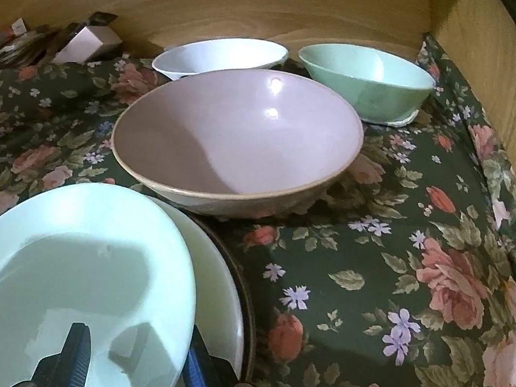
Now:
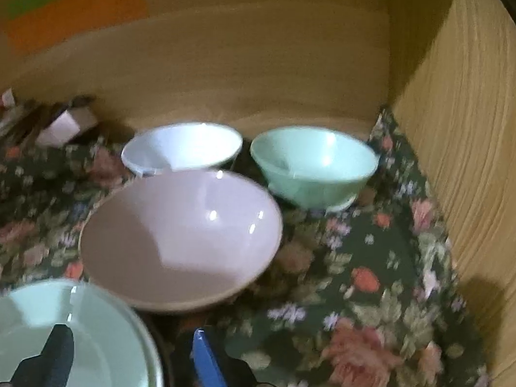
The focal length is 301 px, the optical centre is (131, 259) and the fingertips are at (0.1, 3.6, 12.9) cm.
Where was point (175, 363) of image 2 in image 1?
[251, 283]
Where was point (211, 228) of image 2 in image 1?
[273, 126]
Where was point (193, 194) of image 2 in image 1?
[245, 91]
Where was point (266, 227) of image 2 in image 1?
[340, 122]
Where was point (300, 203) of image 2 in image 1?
[361, 113]
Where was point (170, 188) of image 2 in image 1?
[217, 86]
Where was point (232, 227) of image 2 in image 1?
[299, 124]
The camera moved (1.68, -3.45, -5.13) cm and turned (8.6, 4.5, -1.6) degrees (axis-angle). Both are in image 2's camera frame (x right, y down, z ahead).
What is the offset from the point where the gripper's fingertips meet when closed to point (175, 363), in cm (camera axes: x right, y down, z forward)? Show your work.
In image 1: (251, 283)
Lens distortion: small
Without the rotation = (251, 283) rotated by (-8.6, -4.5, 1.6) degrees = (226, 331)
Disparity in x = 226 - 175 = 51 px
Pixels from centre = 226 - 131 = 95 px
Depth = (focal length * move right - pixels from centre * move ahead) / disparity = (301 * 1.68 - 95 * (-5.13)) / 51 = (505.68 - (-487.35)) / 51 = 993.03 / 51 = 19.5 cm
Right of the camera ≈ 3.0 cm
Down from the camera ≈ 7.1 cm
From the fingertips = (right, down, depth) - fingertips = (3.0, 7.1, 19.5) - (0.1, 3.6, 12.9) = (2.9, 3.5, 6.6) cm
Between the fingers? no
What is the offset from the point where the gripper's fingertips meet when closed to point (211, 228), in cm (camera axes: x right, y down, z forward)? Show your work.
In image 1: (273, 126)
Lens distortion: too large to triangulate
Depth by eye ≈ 26.7 cm
Right of the camera ≈ 7.2 cm
Down from the camera ≈ -2.9 cm
From the fingertips = (right, down, depth) - fingertips = (7.2, -2.9, 26.7) - (0.1, 3.6, 12.9) = (7.1, -6.5, 13.8) cm
Between the fingers? no
